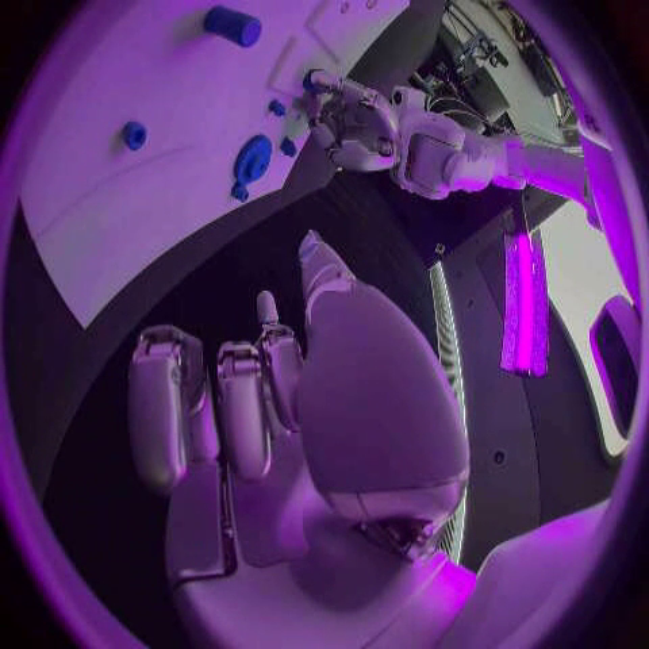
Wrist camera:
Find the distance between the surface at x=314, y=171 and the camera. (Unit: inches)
Roughly 18.3 inches
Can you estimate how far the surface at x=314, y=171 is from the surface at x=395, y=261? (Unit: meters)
Roughly 1.423 meters
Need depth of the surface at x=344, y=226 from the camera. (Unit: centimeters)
Roughly 130.7 centimeters
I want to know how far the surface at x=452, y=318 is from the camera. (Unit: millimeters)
Roughly 1552 millimeters
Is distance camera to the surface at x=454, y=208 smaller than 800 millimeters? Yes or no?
No
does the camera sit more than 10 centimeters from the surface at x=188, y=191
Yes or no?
Yes
